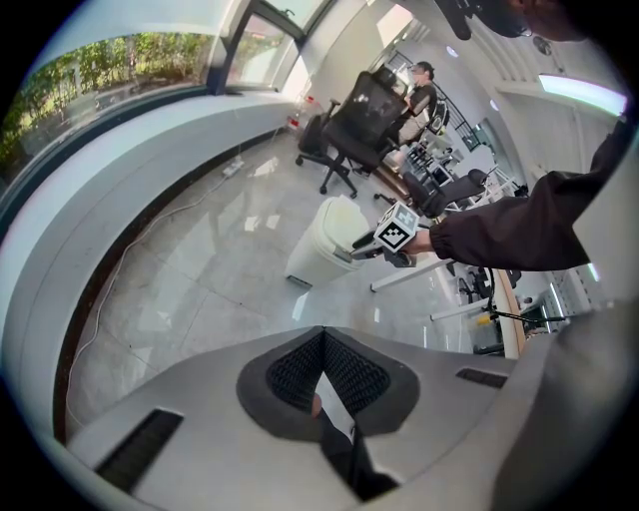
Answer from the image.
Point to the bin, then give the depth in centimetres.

column 320, row 240, 44 centimetres

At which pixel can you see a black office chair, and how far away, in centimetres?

column 355, row 124, 108 centimetres

